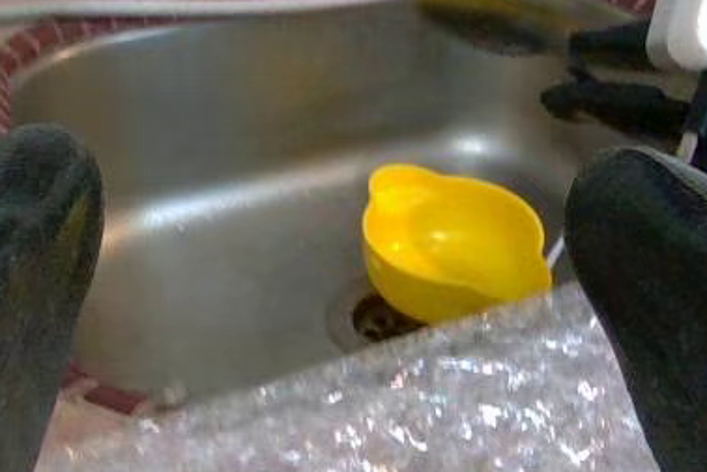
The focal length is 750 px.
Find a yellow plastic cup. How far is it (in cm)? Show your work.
Location: (451, 242)
Opposite edges: (364, 251), (544, 225)
Span in the image = √((544 − 364)² + (251 − 225)²) = 182 px
Real span ≈ 10.9 cm
Depth = focal length × real span / span in the image = 750 × 10.9 / 182 = 44.9 cm
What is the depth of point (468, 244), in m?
0.464
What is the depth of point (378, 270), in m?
0.437
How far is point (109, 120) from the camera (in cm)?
47.4
